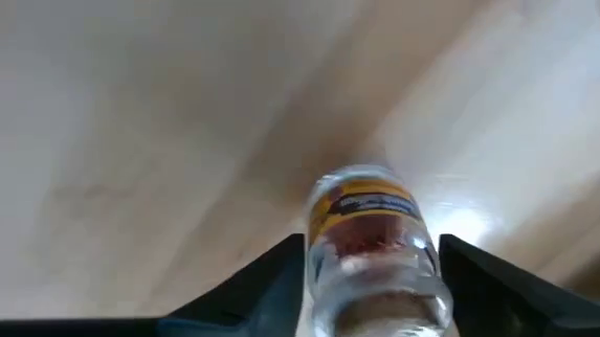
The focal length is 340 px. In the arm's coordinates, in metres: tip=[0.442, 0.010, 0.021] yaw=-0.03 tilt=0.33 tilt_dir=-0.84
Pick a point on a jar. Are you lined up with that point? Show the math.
Jar: at (378, 289)
Going straight down, the gripper lands at: (373, 247)
Error right in the image ≈ -0.007 m
Error up in the image ≈ 0.011 m (measured parallel to the ground, though from here the point appears below the landing spot)
Image right, in the arm's axes = (cos(yaw), sin(yaw)) = (cos(-0.03), sin(-0.03)) = (1.000, -0.030)
Image up, in the arm's axes = (-sin(yaw), cos(yaw)) = (0.030, 1.000)
Move = error right × image right + error up × image up = -0.007 × (1.000, -0.030) + 0.011 × (0.030, 1.000) = (-0.007, 0.011) m
New position = tip + move = (0.442, 0.010) + (-0.007, 0.011) = (0.435, 0.021) m
Distance to move = √((-0.007)² + 0.011²) = 0.013 m
Lined up (within 0.02 m)? 0.013 < 0.02, so yes
